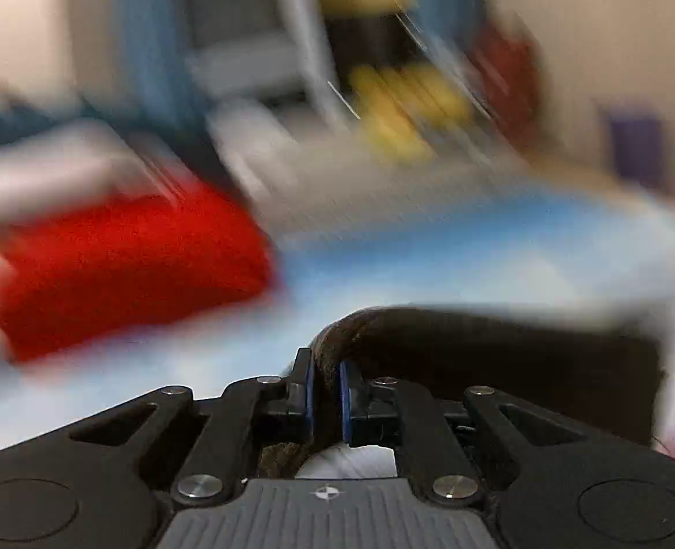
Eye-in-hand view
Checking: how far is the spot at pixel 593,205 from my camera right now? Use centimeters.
around 86.6 cm

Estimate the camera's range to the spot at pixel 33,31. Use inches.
around 35.6 in

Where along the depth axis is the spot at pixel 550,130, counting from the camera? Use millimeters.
around 1220 mm

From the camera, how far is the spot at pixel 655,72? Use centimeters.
around 93.3 cm

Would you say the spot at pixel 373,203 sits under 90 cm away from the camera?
nope

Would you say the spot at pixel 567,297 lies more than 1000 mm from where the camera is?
nope

